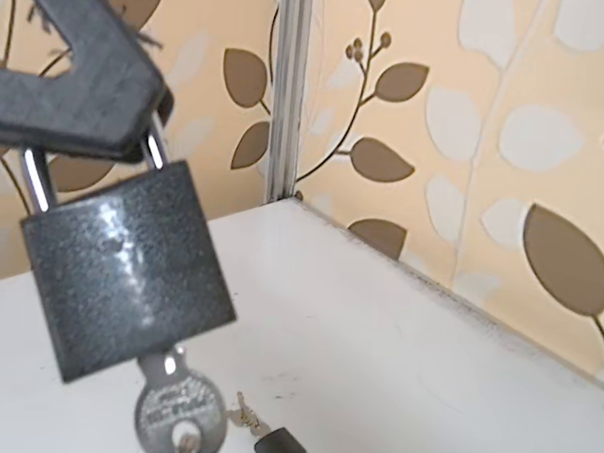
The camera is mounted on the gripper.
Find the real distance, not the image one, between the point at column 28, row 422 and the point at column 433, row 379.
Close to 14.9 inches.
Find the real distance, not the image one, between the point at column 418, row 28 and the point at column 600, row 391.
Close to 16.1 inches.
Find the real distance, not the image one, between the point at column 282, row 164 and the point at column 198, row 302.
Close to 32.7 inches.
